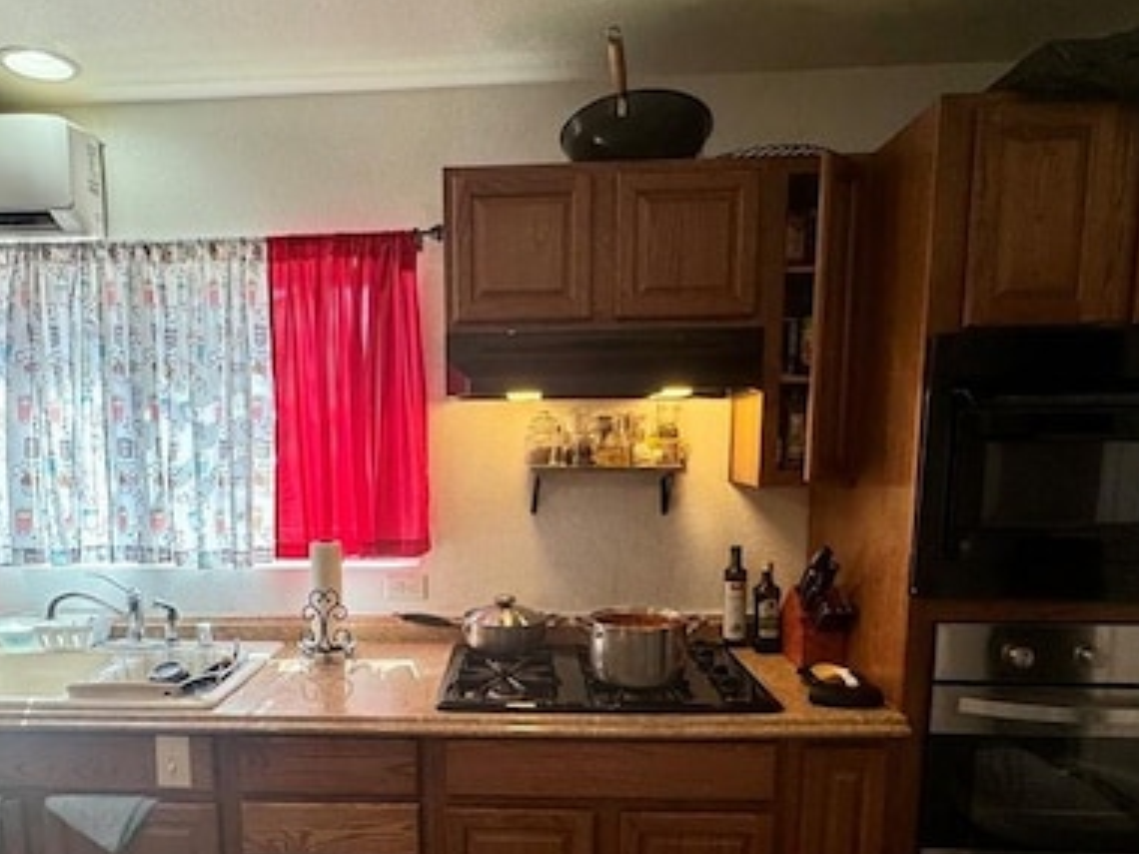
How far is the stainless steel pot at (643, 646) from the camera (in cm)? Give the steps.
Opposite edges: (588, 650), (686, 650)
Physical span ≈ 24.3 cm
Apparent span = 686 - 588 = 98 px
Focal length ≈ 790 px
Depth = focal length × physical span / apparent span = 790 × 24.3 / 98 = 195.9 cm
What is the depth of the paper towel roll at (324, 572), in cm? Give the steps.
Opposite edges: (326, 538), (326, 595)
Physical span ≈ 16.6 cm
Apparent span = 595 - 538 = 57 px
Depth = focal length × physical span / apparent span = 790 × 16.6 / 57 = 230.1 cm
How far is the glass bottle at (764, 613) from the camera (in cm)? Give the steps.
Opposite edges: (766, 564), (765, 652)
Physical span ≈ 25.8 cm
Apparent span = √((766 - 765)² + (652 - 564)²) = 88 px
Depth = focal length × physical span / apparent span = 790 × 25.8 / 88 = 231.6 cm
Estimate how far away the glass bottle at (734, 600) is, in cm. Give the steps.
Opposite edges: (737, 544), (734, 644)
Physical span ≈ 29.6 cm
Apparent span = √((737 - 734)² + (644 - 544)²) = 100 px
Depth = focal length × physical span / apparent span = 790 × 29.6 / 100 = 233.8 cm
